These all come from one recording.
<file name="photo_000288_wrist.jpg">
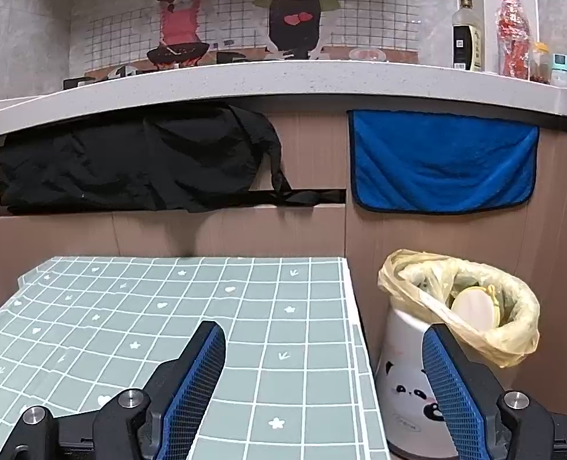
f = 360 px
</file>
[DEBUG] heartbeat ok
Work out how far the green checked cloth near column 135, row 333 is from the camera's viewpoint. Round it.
About 17 in
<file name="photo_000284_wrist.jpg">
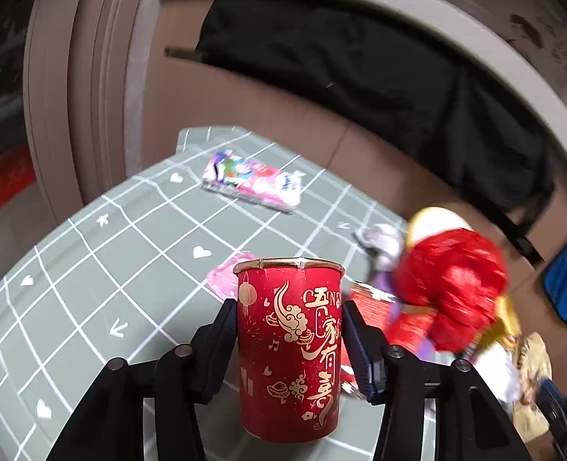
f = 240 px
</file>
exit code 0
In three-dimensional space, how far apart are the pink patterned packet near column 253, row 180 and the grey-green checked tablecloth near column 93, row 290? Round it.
About 8 in
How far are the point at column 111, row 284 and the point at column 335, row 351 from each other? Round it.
About 7 in
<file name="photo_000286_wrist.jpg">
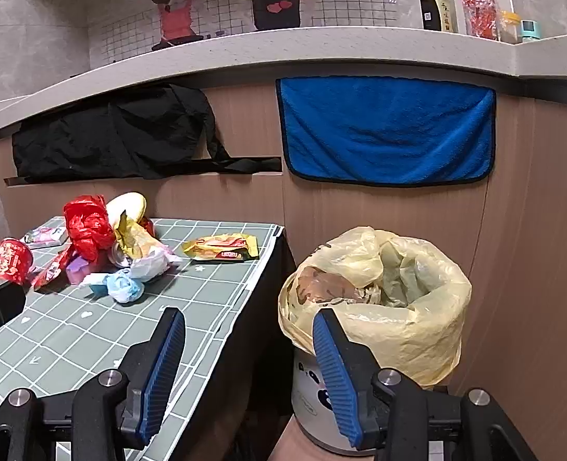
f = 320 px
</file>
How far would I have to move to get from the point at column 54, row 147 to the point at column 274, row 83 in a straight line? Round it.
About 21 in
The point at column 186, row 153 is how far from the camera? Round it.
About 22 in
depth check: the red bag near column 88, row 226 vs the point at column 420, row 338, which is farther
The red bag near column 88, row 226
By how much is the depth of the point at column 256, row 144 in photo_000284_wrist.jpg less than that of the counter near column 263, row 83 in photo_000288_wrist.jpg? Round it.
6 in
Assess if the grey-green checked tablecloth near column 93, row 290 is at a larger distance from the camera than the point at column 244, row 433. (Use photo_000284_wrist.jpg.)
Yes
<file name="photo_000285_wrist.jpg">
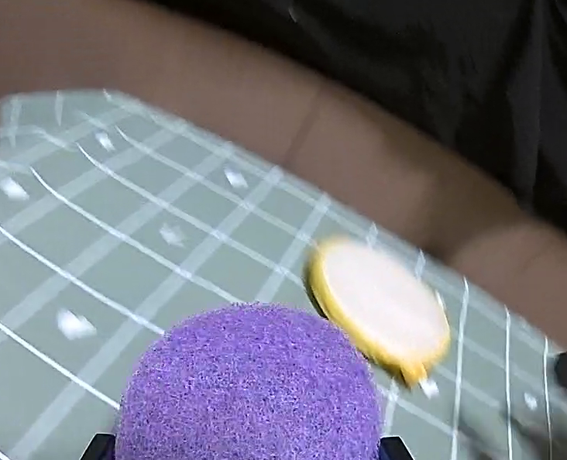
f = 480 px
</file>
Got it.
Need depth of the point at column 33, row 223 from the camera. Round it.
About 10 in
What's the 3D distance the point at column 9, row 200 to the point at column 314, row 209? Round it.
About 9 in
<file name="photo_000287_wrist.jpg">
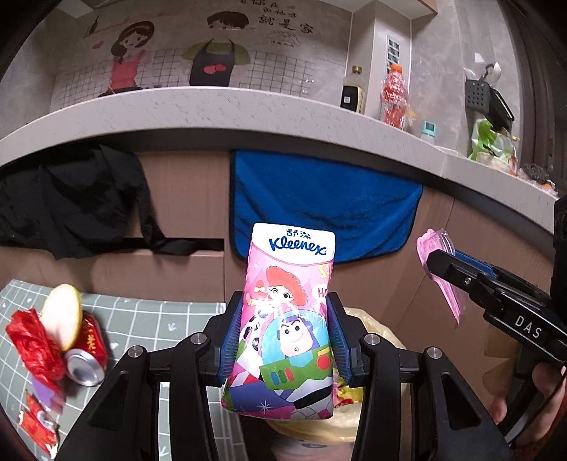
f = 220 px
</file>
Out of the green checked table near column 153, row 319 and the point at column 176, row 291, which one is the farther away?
The point at column 176, row 291
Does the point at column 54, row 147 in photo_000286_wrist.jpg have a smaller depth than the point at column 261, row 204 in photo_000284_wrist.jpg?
No
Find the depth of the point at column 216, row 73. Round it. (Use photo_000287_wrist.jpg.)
About 24 in
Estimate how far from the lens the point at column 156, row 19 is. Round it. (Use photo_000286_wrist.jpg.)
About 38 in
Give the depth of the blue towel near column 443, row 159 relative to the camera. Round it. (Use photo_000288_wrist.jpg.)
About 22 in
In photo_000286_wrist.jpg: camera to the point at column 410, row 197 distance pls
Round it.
About 20 in
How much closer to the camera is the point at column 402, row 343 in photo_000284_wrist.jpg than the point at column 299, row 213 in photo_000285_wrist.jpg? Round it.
9 in
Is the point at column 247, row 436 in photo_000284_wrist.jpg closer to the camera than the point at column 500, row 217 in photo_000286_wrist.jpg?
Yes
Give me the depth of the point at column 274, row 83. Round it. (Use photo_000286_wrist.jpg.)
About 19 in
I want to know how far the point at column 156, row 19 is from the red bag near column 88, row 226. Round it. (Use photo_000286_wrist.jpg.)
About 39 in
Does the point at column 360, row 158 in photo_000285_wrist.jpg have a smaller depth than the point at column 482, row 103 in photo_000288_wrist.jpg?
Yes
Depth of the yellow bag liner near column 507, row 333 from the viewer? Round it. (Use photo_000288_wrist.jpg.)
About 15 in
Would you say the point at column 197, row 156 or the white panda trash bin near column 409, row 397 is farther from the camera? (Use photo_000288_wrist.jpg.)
The point at column 197, row 156
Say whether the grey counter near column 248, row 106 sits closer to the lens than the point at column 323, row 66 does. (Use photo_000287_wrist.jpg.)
Yes
